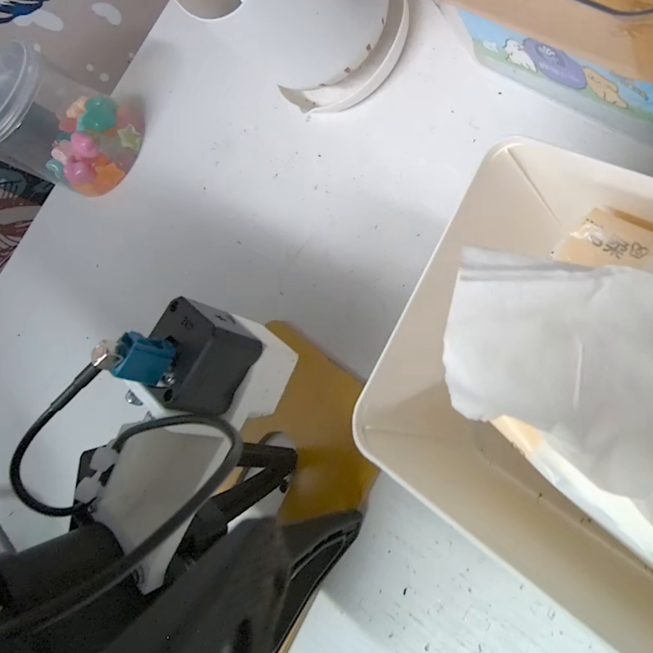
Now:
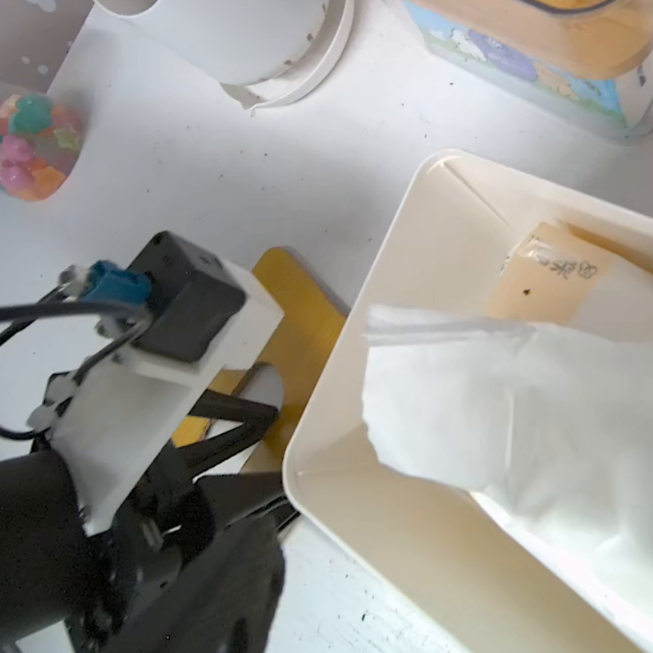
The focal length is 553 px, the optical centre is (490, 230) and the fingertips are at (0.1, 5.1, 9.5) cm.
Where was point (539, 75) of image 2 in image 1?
[587, 82]
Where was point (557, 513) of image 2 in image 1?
[619, 455]
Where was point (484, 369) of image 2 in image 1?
[556, 316]
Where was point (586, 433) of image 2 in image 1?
[649, 380]
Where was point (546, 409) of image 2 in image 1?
[612, 356]
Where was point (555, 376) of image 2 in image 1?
[622, 324]
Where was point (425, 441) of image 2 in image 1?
[501, 381]
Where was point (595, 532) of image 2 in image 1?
out of view
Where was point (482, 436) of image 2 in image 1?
[553, 377]
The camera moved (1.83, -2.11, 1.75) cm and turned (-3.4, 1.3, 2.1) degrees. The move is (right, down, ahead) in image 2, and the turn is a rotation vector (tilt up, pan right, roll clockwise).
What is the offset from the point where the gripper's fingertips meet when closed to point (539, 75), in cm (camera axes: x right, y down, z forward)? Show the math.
Match in image 1: (587, 82)
Lens distortion: small
With the camera's turn undone = (587, 82) rotated by (3.4, -1.3, -2.1) degrees = (570, 44)
Shift in x = 570 − 539 = 31 px
Pixels from centre = 570 − 490 = 80 px
Depth = (focal length × move right − pixels from centre × move ahead) / shift = (553 × 1.83 − 80 × 1.75) / 31 = (1011.99 − 140) / 31 = 871.99 / 31 = 28.1 cm
Right of the camera ≈ 2.5 cm
Down from the camera ≈ -7.4 cm
Offset = (right, down, depth) − fingertips = (2.5, -7.4, 28.1) − (0.1, 5.1, 9.5) = (2.4, -12.5, 18.6) cm
Would closing now pinch that exact spot? no
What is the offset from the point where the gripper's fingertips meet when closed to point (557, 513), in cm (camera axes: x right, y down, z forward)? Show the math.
Match in image 1: (619, 455)
Lens distortion: small
With the camera's turn undone = (619, 455) rotated by (3.4, -1.3, -2.1) degrees = (611, 412)
Shift in y = 412 − 513 = -101 px
Pixels from centre = 412 − 230 = 182 px
Depth = (focal length × move down − pixels from centre × move ahead) / shift = (553 × (-2.11) − 182 × 1.75) / (-101) = (-1166.83 − 318.5) / (-101) = -1485.33 / (-101) = 14.7 cm
Right of the camera ≈ 1.8 cm
Down from the camera ≈ 7.1 cm
Offset = (right, down, depth) − fingertips = (1.8, 7.1, 14.7) − (0.1, 5.1, 9.5) = (1.7, 2.0, 5.2) cm
Would closing now pinch that exact spot? no
